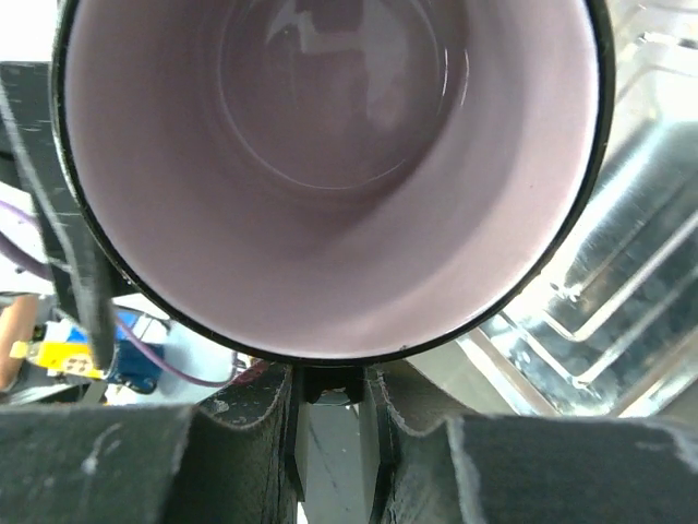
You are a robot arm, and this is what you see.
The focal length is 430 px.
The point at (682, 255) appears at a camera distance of 28 centimeters.
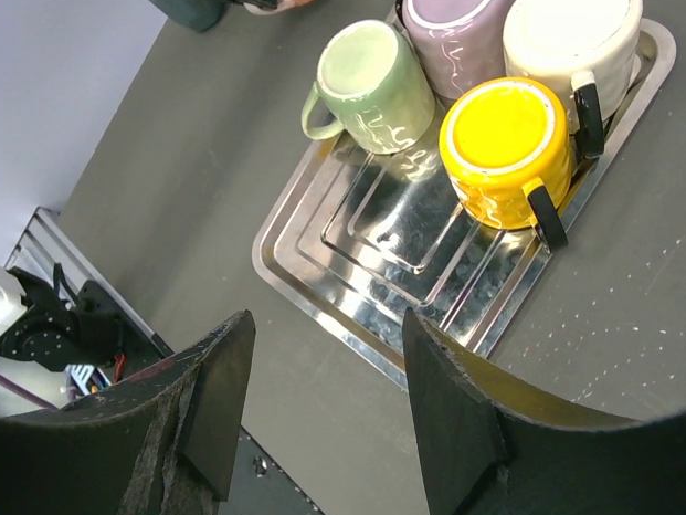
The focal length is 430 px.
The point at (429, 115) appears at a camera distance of 40 centimeters.
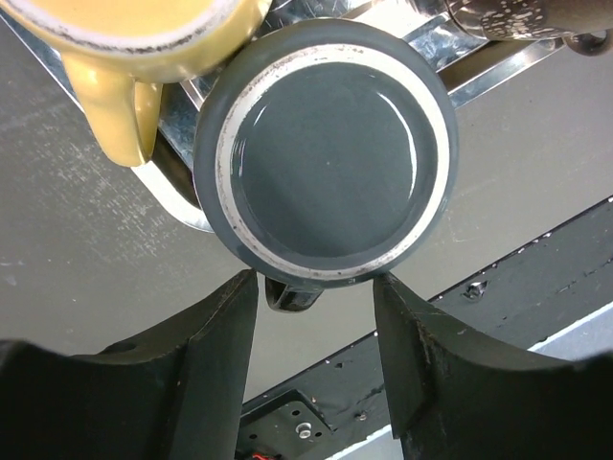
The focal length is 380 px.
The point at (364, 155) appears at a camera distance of 11 centimeters.
